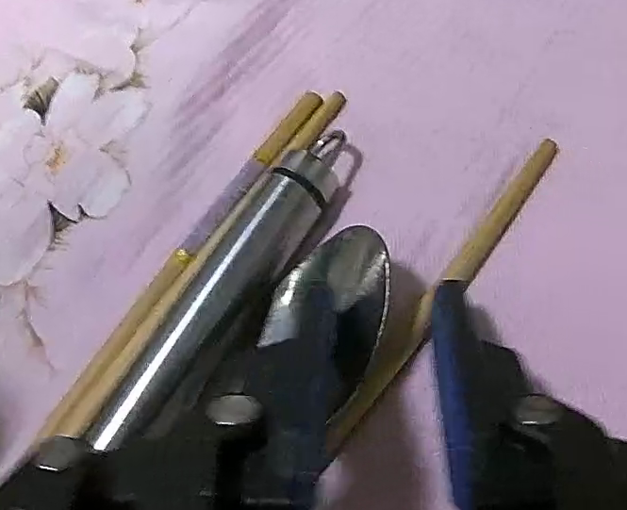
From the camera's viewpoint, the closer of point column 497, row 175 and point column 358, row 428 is point column 358, row 428.
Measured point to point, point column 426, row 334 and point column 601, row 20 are 11.8 cm apart.
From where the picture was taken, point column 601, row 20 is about 15.9 cm away.
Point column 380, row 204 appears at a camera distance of 15.1 cm.
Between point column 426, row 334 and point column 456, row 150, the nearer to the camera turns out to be point column 426, row 334.
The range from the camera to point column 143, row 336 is 14.4 cm.
